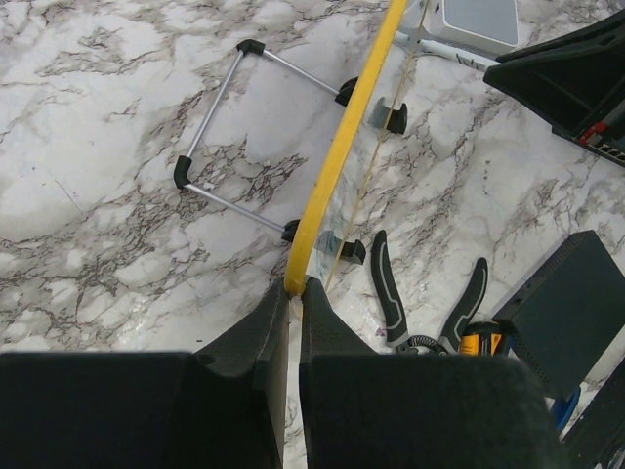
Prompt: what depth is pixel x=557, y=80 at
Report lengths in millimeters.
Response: 272 mm from the camera.

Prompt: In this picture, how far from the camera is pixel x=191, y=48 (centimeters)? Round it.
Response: Estimated at 33 cm.

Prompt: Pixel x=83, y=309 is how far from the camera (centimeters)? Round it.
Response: 27 cm from the camera.

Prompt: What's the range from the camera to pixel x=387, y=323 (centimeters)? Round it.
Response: Maybe 34 cm.

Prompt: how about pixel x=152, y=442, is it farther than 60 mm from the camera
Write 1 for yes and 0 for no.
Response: 0

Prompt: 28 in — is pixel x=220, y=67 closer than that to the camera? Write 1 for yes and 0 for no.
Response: 1

